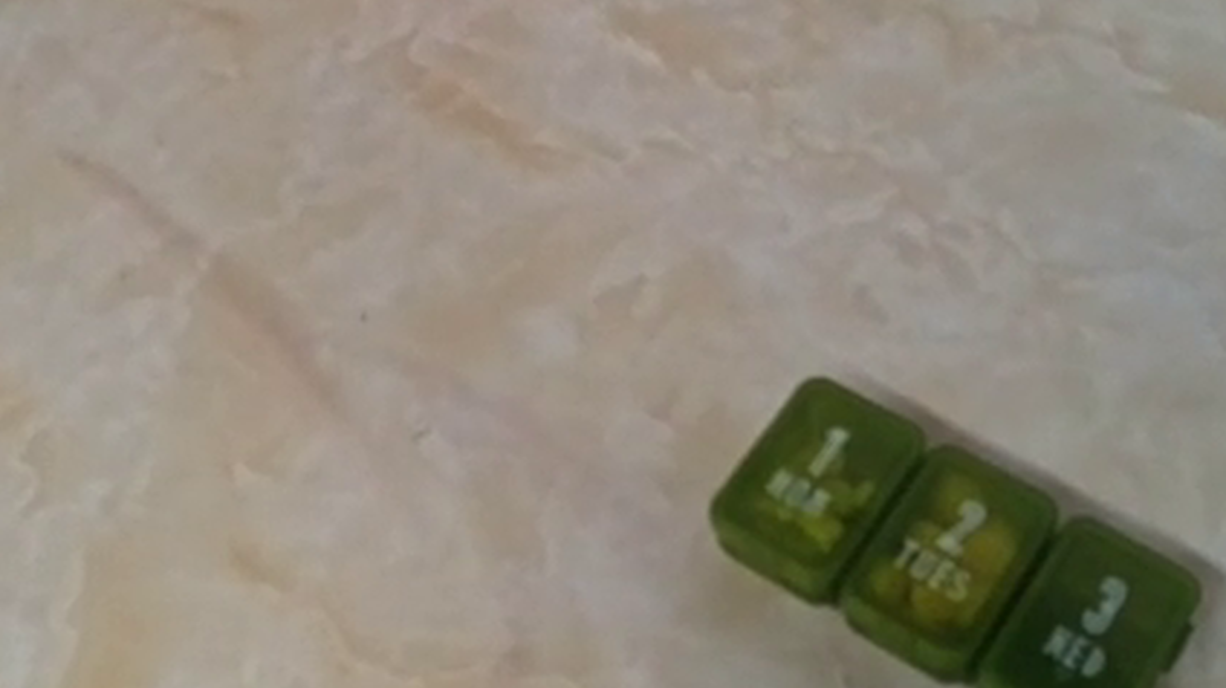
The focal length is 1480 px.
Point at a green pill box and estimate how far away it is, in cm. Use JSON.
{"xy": [811, 492], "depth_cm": 27.5}
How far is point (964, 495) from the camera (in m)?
0.27
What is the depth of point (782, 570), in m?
0.27
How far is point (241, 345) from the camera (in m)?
0.35
